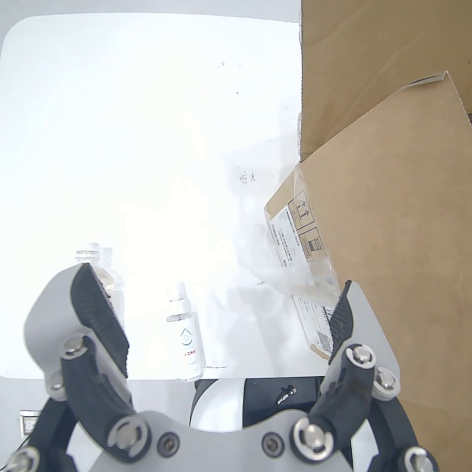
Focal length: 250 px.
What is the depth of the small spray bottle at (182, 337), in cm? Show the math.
Real size ≈ 13.6 cm
Opposite edges: (172, 285), (192, 381)
Size in pixels = √((192 - 172)² + (381 - 285)²) = 98 px
Depth = focal length · real size / size in pixels = 250 · 13.6 / 98 = 34.7 cm
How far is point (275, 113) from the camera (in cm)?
39.2
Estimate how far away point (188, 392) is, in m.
0.881
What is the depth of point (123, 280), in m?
0.374
